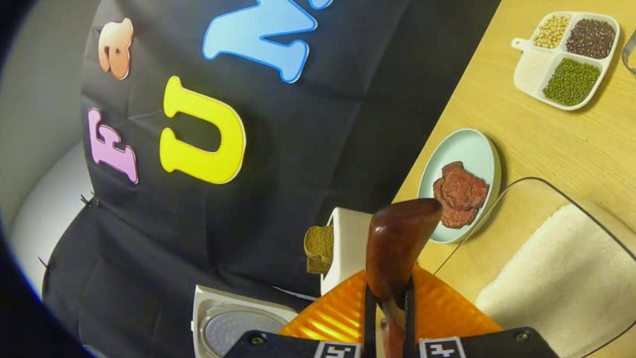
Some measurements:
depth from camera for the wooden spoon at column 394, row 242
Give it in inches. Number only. 3.7
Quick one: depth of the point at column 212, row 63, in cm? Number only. 59.1
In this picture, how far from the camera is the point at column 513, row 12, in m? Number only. 0.305
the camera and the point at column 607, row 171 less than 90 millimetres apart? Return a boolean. False
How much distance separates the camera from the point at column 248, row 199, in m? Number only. 0.816
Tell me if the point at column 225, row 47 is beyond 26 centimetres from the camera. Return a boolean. True
